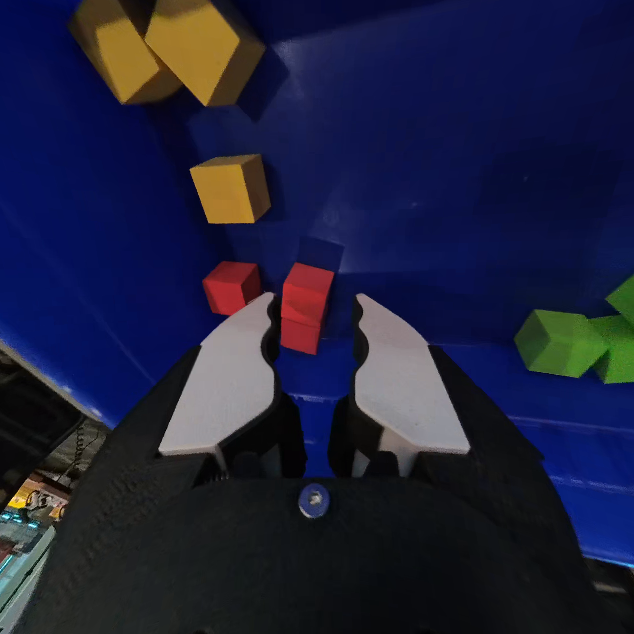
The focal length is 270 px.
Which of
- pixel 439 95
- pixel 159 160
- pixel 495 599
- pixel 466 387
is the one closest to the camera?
pixel 495 599

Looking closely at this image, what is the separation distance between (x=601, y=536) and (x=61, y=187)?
0.826ft

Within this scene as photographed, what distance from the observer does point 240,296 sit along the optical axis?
0.159m

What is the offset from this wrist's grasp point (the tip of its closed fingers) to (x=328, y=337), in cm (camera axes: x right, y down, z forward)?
(1.0, 2.5, 5.8)

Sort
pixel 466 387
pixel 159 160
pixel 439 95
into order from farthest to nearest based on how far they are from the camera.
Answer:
1. pixel 159 160
2. pixel 439 95
3. pixel 466 387

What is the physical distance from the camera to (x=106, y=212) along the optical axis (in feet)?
0.383

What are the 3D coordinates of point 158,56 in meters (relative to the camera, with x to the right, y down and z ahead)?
(-0.057, -0.094, 0.096)

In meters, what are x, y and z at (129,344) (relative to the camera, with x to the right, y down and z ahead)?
(-0.093, 0.013, 0.132)

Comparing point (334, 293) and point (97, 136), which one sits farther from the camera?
point (334, 293)

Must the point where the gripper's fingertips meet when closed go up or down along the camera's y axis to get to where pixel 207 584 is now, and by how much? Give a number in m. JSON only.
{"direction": "down", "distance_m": 0.050}

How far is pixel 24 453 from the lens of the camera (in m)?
1.370

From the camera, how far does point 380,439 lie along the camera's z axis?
0.068 meters

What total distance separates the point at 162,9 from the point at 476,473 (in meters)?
0.159

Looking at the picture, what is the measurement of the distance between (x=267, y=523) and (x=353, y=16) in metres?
0.152

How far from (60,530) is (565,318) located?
0.682 feet

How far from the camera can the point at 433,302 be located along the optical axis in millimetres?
163

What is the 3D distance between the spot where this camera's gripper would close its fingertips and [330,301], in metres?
0.037

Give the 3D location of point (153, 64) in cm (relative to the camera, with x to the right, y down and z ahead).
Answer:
(-5.8, -9.0, 9.5)

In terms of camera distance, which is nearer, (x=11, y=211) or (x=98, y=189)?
(x=11, y=211)

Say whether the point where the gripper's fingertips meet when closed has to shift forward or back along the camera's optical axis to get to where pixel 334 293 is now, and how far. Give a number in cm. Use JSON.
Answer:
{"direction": "forward", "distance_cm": 3.1}

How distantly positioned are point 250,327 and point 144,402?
4.1cm

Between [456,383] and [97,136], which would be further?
[97,136]

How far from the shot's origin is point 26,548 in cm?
415.2

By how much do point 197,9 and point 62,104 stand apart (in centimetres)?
6.2

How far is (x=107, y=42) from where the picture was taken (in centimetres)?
9.4

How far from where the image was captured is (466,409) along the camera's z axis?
7.1cm

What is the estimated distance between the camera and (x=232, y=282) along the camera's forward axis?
0.509 feet
